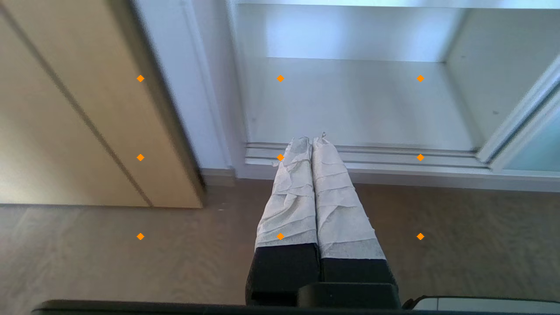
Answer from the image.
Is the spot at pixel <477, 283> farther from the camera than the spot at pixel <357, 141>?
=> No.
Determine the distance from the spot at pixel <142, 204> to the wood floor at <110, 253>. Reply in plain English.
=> That's roughly 6.3 inches.
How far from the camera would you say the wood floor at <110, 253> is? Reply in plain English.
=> Approximately 31.8 inches.
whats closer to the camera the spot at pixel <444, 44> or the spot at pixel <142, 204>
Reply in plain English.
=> That would be the spot at pixel <142, 204>.
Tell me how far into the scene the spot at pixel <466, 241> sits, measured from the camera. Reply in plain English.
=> 32.0 inches from the camera.
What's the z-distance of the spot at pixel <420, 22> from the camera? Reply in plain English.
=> About 43.1 inches.
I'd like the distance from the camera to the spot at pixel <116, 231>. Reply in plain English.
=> About 33.4 inches.
